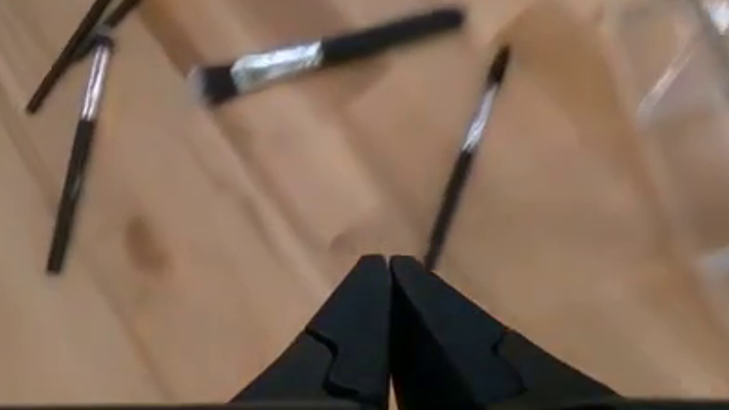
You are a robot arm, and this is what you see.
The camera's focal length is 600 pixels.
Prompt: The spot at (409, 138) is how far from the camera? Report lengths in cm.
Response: 28.2 cm

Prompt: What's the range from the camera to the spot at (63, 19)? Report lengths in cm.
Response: 33.3 cm

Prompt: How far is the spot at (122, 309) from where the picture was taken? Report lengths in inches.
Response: 11.3 in

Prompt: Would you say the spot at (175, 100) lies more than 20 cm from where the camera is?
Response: Yes

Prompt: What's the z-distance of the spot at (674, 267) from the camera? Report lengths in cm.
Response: 25.1 cm

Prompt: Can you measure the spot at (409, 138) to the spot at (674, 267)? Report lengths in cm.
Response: 12.4 cm

